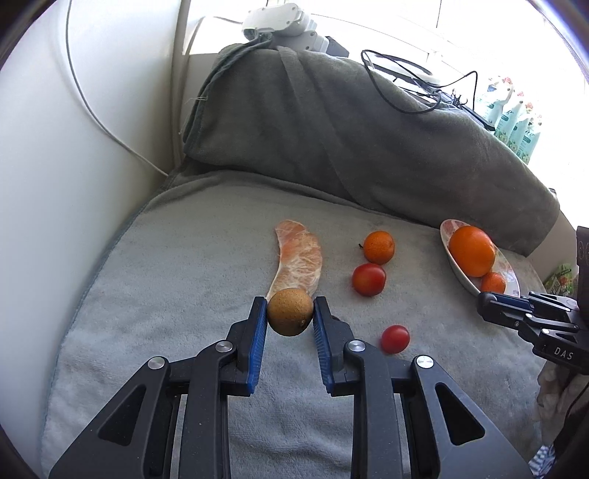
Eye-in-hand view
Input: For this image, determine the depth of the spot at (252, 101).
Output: The camera depth at the spot at (252, 101) is 23.9 cm.
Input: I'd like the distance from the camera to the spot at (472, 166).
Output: The spot at (472, 166) sits 23.7 cm from the camera.
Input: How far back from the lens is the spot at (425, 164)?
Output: The picture puts the spot at (425, 164) at a depth of 25.1 cm.
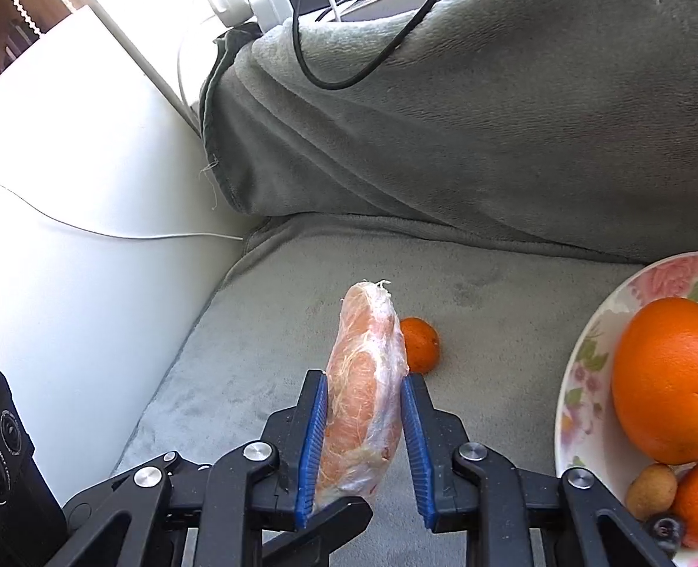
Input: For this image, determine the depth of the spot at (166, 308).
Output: The camera depth at the spot at (166, 308) is 38.7 cm.
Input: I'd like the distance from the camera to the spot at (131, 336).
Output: The spot at (131, 336) sits 35.5 cm from the camera.
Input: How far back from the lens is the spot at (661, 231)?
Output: The picture puts the spot at (661, 231) at a depth of 15.0 cm.
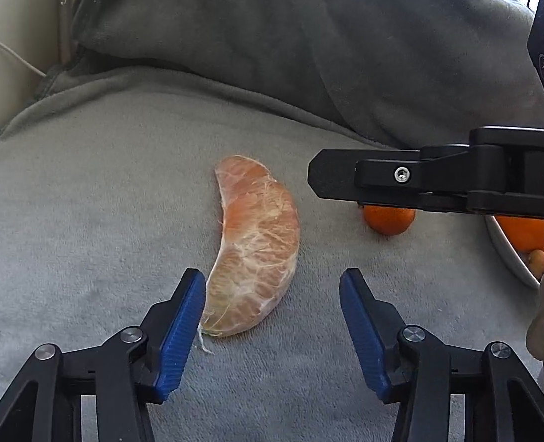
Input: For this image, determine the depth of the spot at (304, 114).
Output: The camera depth at the spot at (304, 114) is 25.7 cm.
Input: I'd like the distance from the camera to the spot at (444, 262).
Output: The spot at (444, 262) sits 19.8 cm from the camera.
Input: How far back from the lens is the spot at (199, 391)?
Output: The picture puts the spot at (199, 391) at a depth of 11.1 cm.
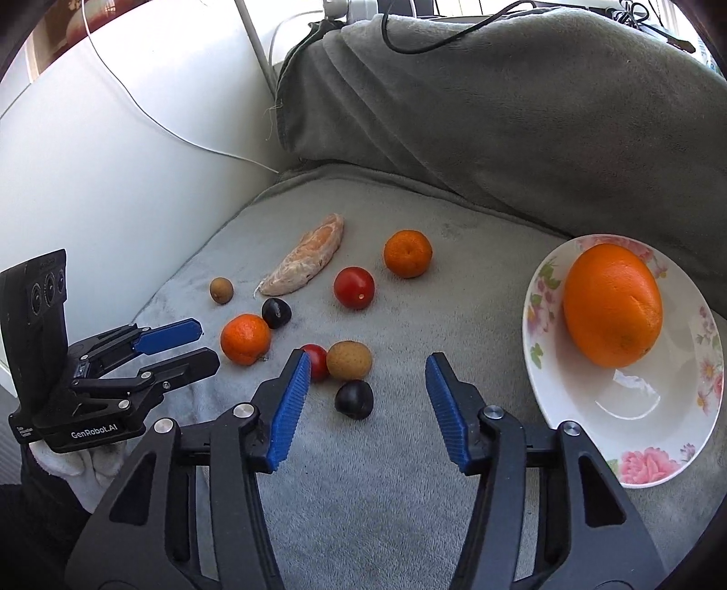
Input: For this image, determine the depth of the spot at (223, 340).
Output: The camera depth at the spot at (223, 340) is 18.7 cm.
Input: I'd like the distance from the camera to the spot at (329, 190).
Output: The spot at (329, 190) sits 34.2 cm from the camera.
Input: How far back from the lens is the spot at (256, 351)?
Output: The picture puts the spot at (256, 351) at a depth of 19.1 cm.
